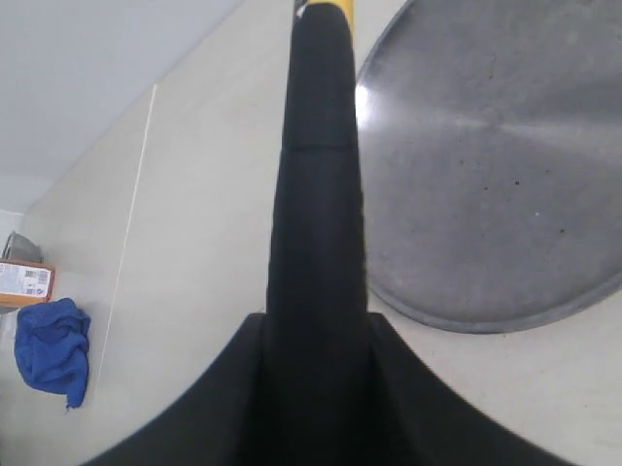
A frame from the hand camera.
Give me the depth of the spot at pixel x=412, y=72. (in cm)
Somewhere near 28.1cm.
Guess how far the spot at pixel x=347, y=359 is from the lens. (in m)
The depth is 0.086m.
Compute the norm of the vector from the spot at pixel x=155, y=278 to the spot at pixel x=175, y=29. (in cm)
Somewhere around 31.3cm.
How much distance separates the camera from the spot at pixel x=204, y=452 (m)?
About 0.063m from the camera.
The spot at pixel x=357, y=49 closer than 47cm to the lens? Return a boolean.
true
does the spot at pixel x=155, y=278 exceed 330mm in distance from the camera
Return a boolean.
true
